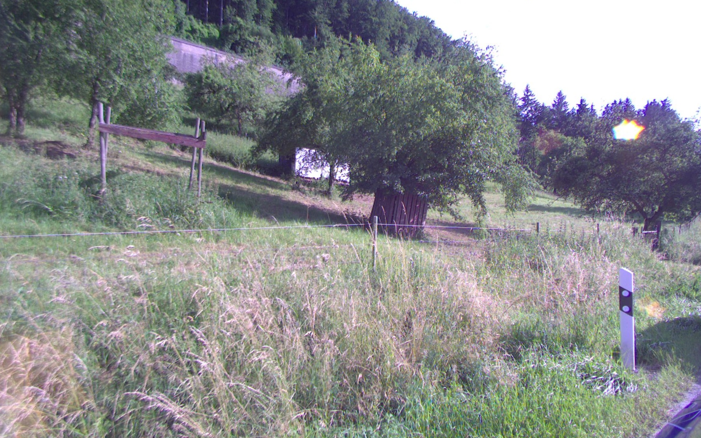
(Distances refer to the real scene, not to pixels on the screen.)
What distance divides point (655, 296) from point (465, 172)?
5.96 meters

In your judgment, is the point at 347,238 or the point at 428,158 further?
the point at 428,158

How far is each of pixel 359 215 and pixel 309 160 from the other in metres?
5.58

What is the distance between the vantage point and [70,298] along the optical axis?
4.30 metres

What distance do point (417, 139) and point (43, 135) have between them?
14.8 m

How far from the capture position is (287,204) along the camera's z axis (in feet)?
44.7

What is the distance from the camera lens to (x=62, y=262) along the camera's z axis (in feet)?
17.1

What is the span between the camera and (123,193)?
7.02 metres

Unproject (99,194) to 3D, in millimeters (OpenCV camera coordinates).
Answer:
(-4328, -405, 7063)

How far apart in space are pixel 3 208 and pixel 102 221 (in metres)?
1.40

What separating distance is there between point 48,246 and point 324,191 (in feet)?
49.5

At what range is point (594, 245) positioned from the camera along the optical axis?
10495 millimetres

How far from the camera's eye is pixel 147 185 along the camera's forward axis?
8.41m

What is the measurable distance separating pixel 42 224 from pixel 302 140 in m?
12.5

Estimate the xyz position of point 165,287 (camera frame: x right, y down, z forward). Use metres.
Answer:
(-2.18, 0.78, 4.79)

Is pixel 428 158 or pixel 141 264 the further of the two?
pixel 428 158

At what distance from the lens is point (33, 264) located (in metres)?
5.09

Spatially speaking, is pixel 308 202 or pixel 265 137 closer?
pixel 308 202

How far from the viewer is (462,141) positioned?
453 inches

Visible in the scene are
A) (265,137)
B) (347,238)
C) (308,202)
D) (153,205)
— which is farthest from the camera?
(265,137)

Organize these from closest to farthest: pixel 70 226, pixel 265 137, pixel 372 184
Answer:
pixel 70 226
pixel 372 184
pixel 265 137

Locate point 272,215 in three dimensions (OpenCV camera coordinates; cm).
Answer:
(-211, -8, 1109)

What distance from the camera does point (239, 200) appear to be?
10852 mm
